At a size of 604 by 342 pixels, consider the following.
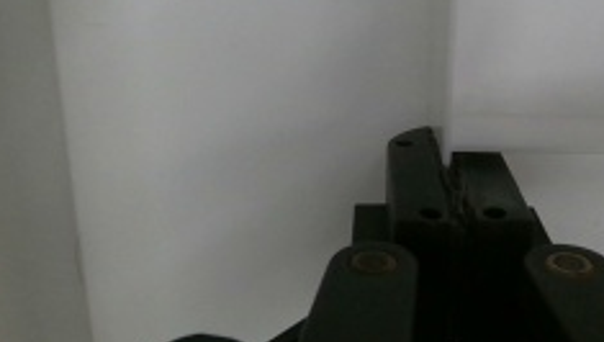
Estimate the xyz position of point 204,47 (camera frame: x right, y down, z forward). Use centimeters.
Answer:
(-2.1, -2.8, 12.8)

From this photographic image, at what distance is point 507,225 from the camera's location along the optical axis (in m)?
0.076

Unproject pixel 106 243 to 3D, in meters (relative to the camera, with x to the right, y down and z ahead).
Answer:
(-0.050, 0.019, 0.156)

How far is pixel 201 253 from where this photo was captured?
0.152 meters

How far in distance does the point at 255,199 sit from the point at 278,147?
1.6cm

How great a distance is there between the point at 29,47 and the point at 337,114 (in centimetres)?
6.6

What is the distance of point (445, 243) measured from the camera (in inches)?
3.09

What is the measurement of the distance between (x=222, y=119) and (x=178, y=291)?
5.2cm

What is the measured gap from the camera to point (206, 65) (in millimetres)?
130

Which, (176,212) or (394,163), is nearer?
(394,163)

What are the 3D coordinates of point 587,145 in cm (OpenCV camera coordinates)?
(5.3, -0.5, 9.7)

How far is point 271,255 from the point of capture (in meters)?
0.151

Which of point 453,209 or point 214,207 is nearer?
point 453,209

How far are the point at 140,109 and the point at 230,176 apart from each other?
0.026m

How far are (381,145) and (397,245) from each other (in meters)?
0.054

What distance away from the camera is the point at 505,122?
12.2 centimetres

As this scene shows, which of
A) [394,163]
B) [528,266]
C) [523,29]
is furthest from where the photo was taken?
[523,29]

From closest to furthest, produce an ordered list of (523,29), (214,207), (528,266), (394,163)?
(528,266)
(394,163)
(523,29)
(214,207)

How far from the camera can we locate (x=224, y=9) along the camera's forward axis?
123 millimetres

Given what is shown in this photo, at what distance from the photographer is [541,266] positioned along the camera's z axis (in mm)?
68

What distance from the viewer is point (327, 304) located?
65 mm

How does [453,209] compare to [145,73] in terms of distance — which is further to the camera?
[145,73]

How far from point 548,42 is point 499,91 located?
1.6 centimetres
